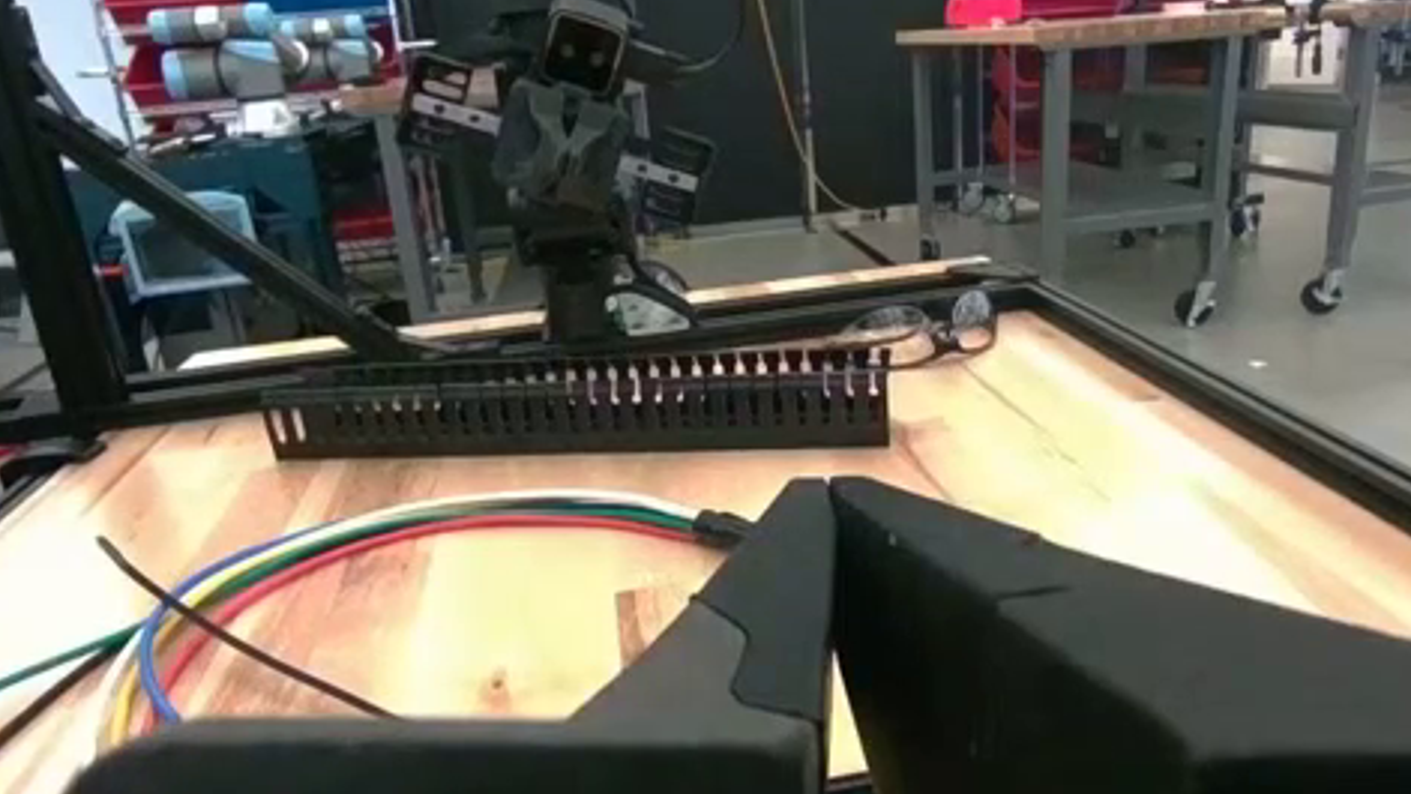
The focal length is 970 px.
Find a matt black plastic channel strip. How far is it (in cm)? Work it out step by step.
Pixel: (750, 399)
Edges: (264, 412), (887, 395)
Size in the image = √((887 − 264)² + (412 − 395)²) = 623 px
Actual size ≈ 40.5 cm
Distance = focal length × actual size ÷ size in the image = 970 × 40.5 ÷ 623 = 63.1 cm
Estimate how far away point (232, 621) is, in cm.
45.4
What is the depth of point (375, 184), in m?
2.91
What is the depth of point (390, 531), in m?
0.52
